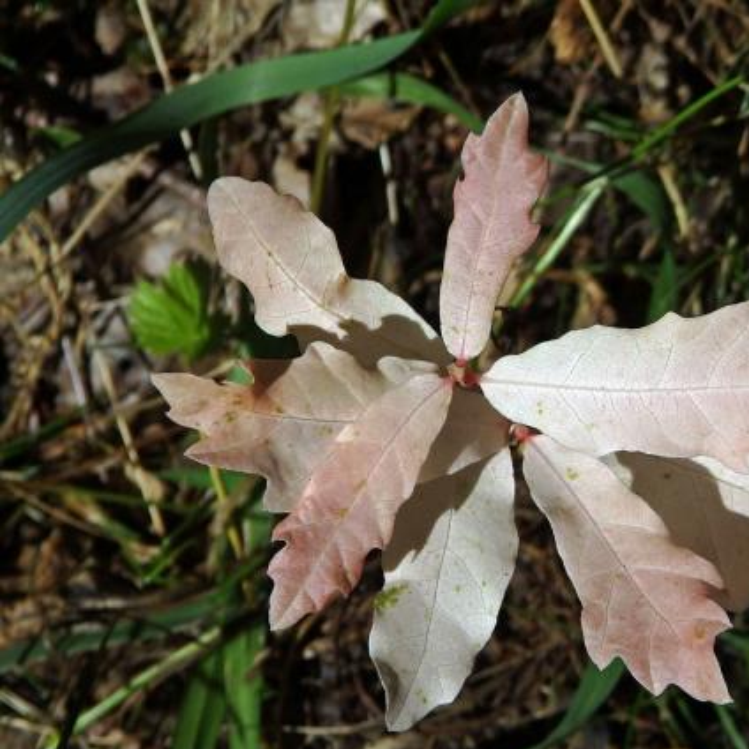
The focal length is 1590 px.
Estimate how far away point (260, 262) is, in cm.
25.5
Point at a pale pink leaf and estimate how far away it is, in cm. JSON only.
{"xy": [707, 387], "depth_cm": 24.1}
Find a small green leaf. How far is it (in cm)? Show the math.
Position in the image: (172, 313)
Endpoints: (163, 279), (186, 357)
Size in pixels = √((186 − 163)² + (357 − 279)²) = 81 px
Physical size ≈ 1.7 cm
Depth = focal length × physical size / size in pixels = 1590 × 1.7 / 81 = 33.4 cm
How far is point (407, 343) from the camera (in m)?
0.259
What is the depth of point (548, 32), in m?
0.339
